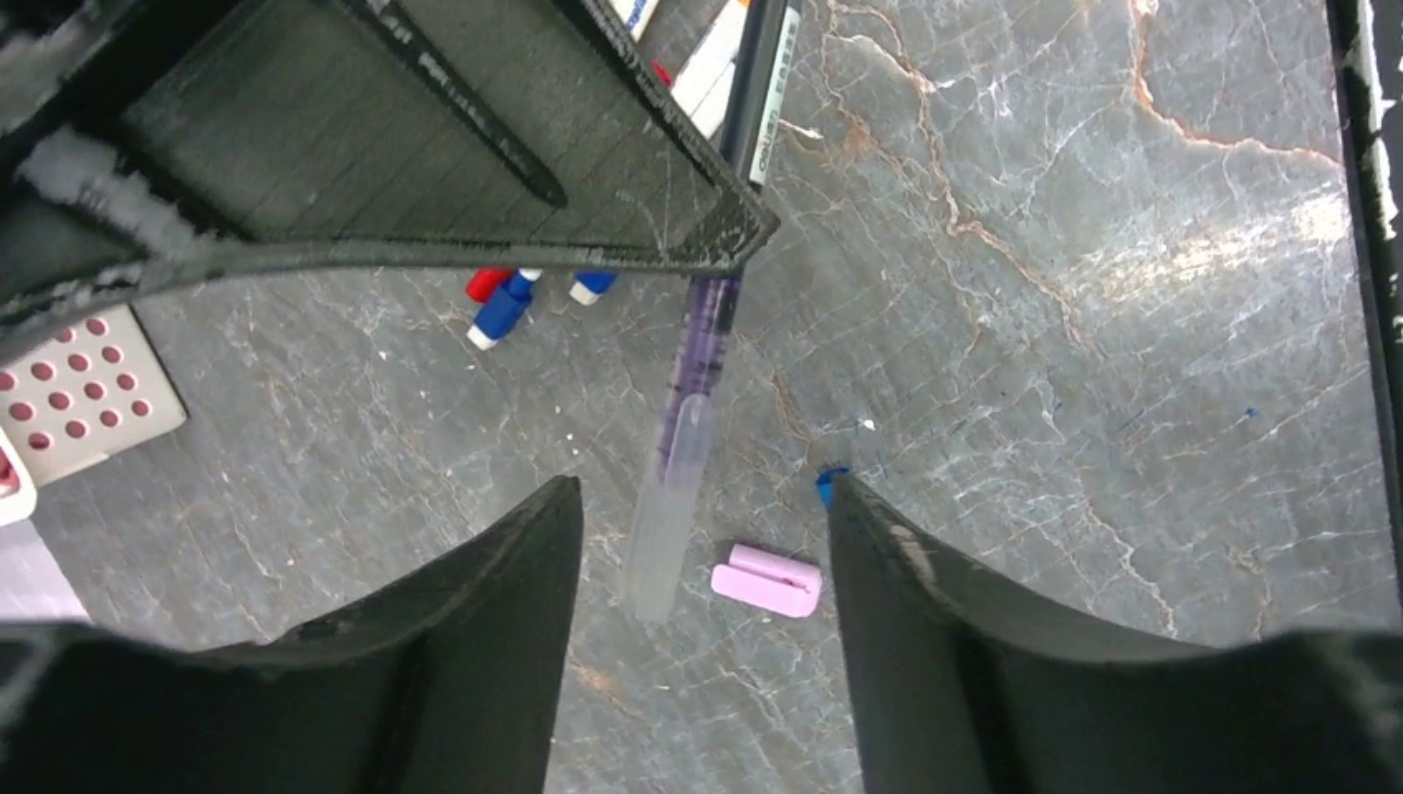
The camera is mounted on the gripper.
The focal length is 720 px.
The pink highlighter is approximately 2.3 centimetres in width.
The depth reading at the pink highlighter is 29.9 centimetres.
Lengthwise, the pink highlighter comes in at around 4.3 centimetres.
